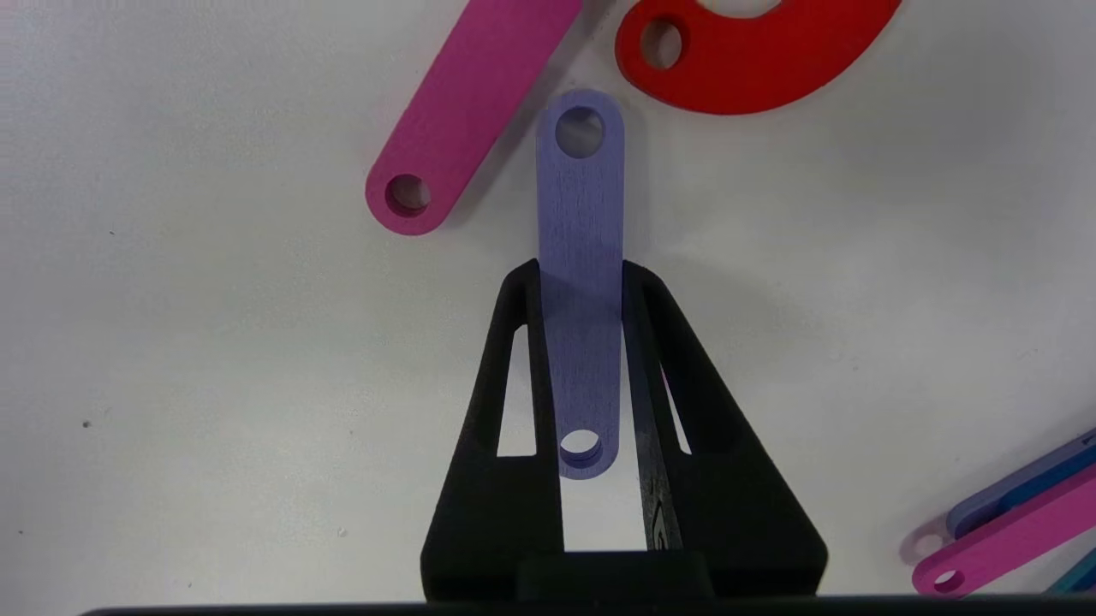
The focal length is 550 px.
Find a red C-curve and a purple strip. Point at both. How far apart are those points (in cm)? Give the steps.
Red C-curve: at (753, 60), depth ~ 11.3 cm
Purple strip: at (581, 222), depth ~ 11.2 cm
Difference across the image ~ 4.9 cm
Depth difference = 11.3 - 11.2 = 0.1 cm
Distance = sqrt(difference across the image**2 + depth difference**2) = sqrt(4.9**2 + 0.1**2) = 4.9 cm
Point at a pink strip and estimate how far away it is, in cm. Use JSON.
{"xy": [470, 103], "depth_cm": 11.0}
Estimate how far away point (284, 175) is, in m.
0.12
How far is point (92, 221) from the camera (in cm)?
11.8
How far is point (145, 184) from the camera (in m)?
0.12
